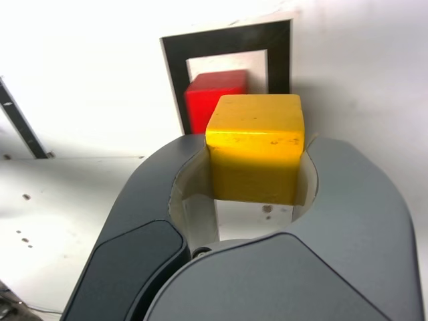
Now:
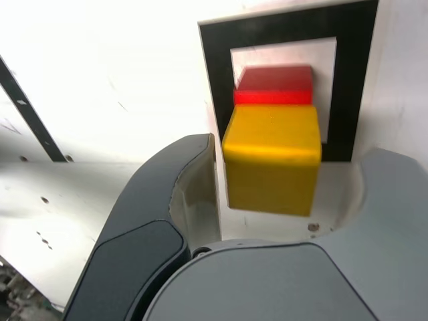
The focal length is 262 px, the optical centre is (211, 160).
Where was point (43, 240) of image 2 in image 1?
[22, 239]
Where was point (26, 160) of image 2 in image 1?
[9, 159]
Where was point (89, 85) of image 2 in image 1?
[70, 88]
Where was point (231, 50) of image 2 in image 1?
[187, 60]
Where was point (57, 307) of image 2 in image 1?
[33, 311]
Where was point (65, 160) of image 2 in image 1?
[48, 157]
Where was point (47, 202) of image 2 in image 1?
[29, 199]
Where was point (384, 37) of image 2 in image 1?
[299, 49]
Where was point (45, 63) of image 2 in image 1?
[31, 69]
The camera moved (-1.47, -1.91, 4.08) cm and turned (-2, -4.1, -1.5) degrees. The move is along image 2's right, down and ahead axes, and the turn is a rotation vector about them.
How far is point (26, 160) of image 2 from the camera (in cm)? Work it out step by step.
Match in image 1: (9, 159)
Lens distortion: small
Corrected for the turn = (9, 159) rotated by (2, 4.1, 1.5) degrees = (37, 145)
Shift in y = 145 - 160 = -15 px
Pixels from centre = 145 - 160 = -15 px
Depth = (focal length · move down - pixels from centre · move ahead) / shift = (262 · (-1.91) - (-15) · 4.08) / (-15) = (-500.42 - (-61.2)) / (-15) = -439.22 / (-15) = 29.3 cm
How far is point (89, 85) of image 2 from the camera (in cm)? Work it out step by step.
Match in image 1: (70, 88)
Lens distortion: small
Corrected for the turn = (70, 88) rotated by (2, 4.1, 1.5) degrees = (94, 77)
Shift in y = 77 - 85 = -8 px, too small to triangulate
Depth by eye ≈ 20.8 cm
